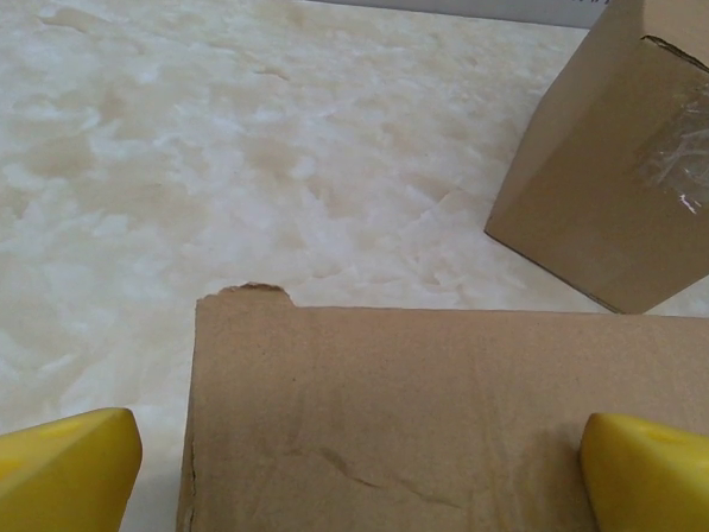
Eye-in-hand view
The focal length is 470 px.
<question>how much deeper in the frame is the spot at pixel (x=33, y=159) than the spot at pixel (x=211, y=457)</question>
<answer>0.203 metres</answer>
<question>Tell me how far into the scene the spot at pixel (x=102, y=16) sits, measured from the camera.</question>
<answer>0.369 metres</answer>
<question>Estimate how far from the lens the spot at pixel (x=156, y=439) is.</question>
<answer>0.221 metres</answer>
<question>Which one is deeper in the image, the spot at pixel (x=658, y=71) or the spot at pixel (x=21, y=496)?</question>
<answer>the spot at pixel (x=658, y=71)</answer>
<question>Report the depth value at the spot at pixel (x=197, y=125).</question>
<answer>0.335 metres</answer>
